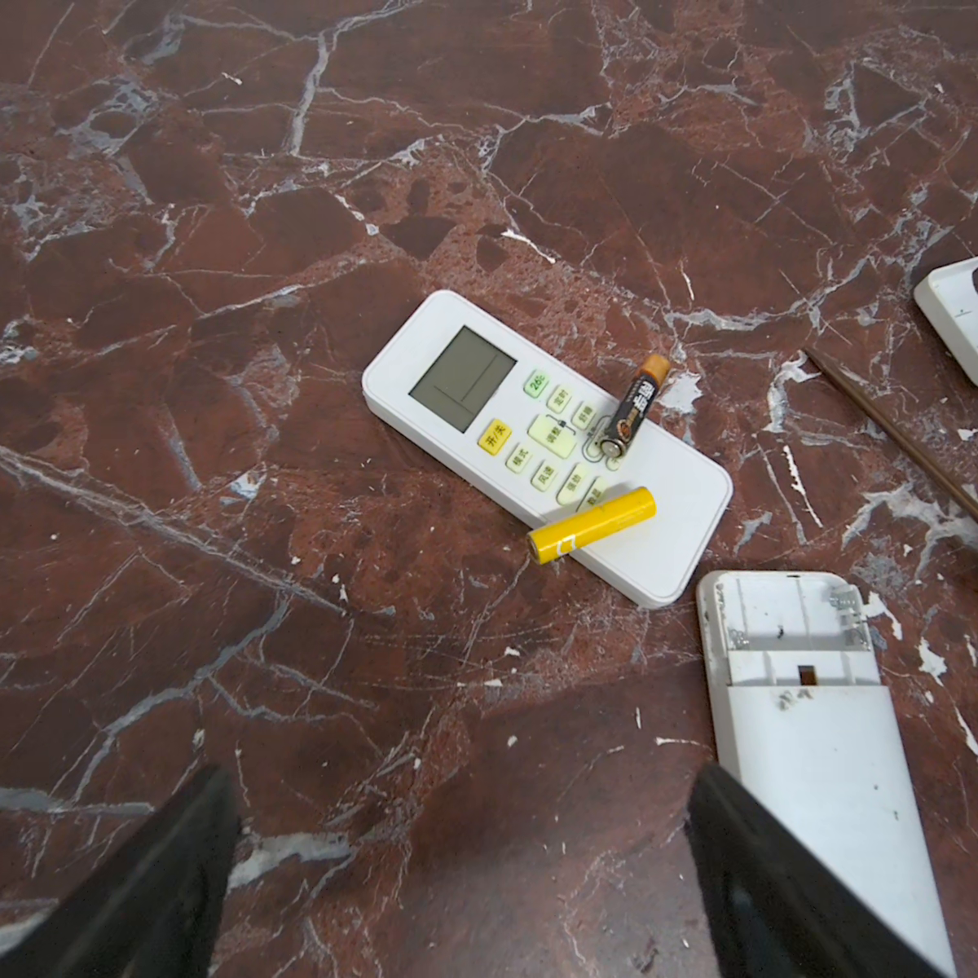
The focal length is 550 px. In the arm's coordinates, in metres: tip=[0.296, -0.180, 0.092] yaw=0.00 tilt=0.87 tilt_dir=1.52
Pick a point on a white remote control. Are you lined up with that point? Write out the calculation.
White remote control: at (495, 409)
Going straight down, the gripper lands at: (440, 775)
Offset right in the image ~ 0.018 m
Offset up in the image ~ 0.112 m
Image right, in the arm's axes = (cos(yaw), sin(yaw)) = (cos(0.00), sin(0.00)) = (1.000, 0.000)
Image up, in the arm's axes = (-sin(yaw), cos(yaw)) = (0.000, 1.000)
Move = offset right * image right + offset up * image up = 0.018 * (1.000, 0.000) + 0.112 * (0.000, 1.000) = (0.018, 0.112) m
Target = tip + move = (0.296, -0.180) + (0.018, 0.112) = (0.314, -0.068) m
Distance to move = sqrt(0.018**2 + 0.112**2) = 0.113 m
Lined up (within 0.02 m)? 0.113 >= 0.02, so no
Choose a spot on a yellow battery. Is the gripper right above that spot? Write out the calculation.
Yellow battery: at (593, 524)
Going straight down, the gripper lands at: (440, 775)
Offset right in the image ~ 0.047 m
Offset up in the image ~ 0.069 m
Image right, in the arm's axes = (cos(yaw), sin(yaw)) = (cos(0.00), sin(0.00)) = (1.000, 0.000)
Image up, in the arm's axes = (-sin(yaw), cos(yaw)) = (0.000, 1.000)
Move = offset right * image right + offset up * image up = 0.047 * (1.000, 0.000) + 0.069 * (0.000, 1.000) = (0.047, 0.069) m
Target = tip + move = (0.296, -0.180) + (0.047, 0.069) = (0.343, -0.111) m
Distance to move = sqrt(0.047**2 + 0.069**2) = 0.083 m
Lined up (within 0.02 m)? 0.083 >= 0.02, so no
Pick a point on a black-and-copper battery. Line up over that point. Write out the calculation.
Black-and-copper battery: at (642, 392)
Going straight down, the gripper lands at: (440, 775)
Offset right in the image ~ 0.069 m
Offset up in the image ~ 0.114 m
Image right, in the arm's axes = (cos(yaw), sin(yaw)) = (cos(0.00), sin(0.00)) = (1.000, 0.000)
Image up, in the arm's axes = (-sin(yaw), cos(yaw)) = (0.000, 1.000)
Move = offset right * image right + offset up * image up = 0.069 * (1.000, 0.000) + 0.114 * (0.000, 1.000) = (0.069, 0.114) m
Target = tip + move = (0.296, -0.180) + (0.069, 0.114) = (0.365, -0.066) m
Distance to move = sqrt(0.069**2 + 0.114**2) = 0.133 m
Lined up to begin with (within 0.02 m)? 0.133 >= 0.02, so no
